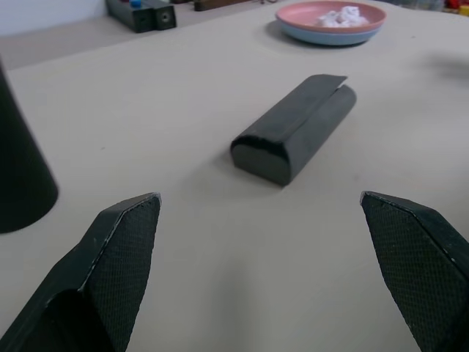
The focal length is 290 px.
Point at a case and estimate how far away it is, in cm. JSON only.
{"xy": [294, 130], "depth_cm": 23.3}
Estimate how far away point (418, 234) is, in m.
0.069
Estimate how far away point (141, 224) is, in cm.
8.4
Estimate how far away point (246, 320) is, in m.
0.155
